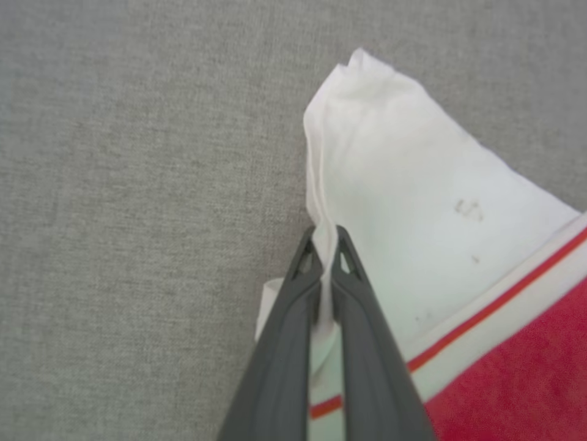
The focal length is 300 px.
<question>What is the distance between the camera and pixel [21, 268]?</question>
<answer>0.113 m</answer>
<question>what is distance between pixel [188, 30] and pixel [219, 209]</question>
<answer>0.074 m</answer>
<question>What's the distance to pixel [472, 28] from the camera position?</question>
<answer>0.130 m</answer>
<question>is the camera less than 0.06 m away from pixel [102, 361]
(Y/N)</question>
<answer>N</answer>
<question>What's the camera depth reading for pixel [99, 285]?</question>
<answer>0.113 m</answer>
